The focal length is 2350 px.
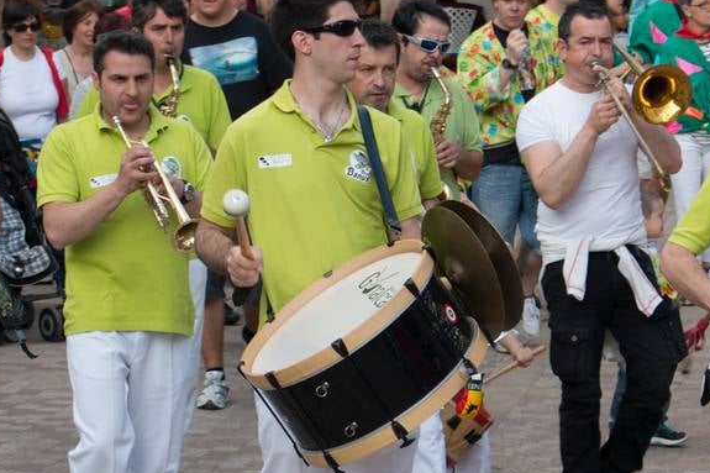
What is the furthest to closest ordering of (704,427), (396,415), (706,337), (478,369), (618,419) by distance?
(706,337)
(704,427)
(618,419)
(478,369)
(396,415)

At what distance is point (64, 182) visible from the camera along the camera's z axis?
7.63 metres

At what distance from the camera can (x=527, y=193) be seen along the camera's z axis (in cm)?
1242

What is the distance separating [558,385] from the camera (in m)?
11.7

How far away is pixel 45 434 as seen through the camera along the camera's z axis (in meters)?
10.7

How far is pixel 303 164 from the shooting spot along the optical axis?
6660mm

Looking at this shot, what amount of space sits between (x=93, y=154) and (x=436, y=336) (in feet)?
6.25

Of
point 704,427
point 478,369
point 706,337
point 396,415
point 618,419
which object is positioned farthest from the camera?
point 706,337

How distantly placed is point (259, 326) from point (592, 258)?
2155 millimetres

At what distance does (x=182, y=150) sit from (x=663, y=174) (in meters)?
1.93

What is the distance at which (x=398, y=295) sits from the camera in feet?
20.0

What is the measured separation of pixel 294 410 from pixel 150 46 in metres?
2.06

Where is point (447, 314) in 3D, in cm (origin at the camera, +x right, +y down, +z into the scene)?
(25, 21, 632)

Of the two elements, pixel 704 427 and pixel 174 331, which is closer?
pixel 174 331

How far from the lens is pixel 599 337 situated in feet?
28.2

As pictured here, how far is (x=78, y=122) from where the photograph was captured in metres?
7.77

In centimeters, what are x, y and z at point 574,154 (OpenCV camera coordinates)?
(78, -29, 840)

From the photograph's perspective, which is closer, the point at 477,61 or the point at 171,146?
the point at 171,146

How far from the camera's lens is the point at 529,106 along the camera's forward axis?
8800 mm

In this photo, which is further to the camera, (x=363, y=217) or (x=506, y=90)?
(x=506, y=90)

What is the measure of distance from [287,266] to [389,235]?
0.32 meters

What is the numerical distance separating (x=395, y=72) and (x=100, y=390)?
1.82 meters

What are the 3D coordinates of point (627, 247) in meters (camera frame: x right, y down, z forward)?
(0.99, 0.04, 8.57)
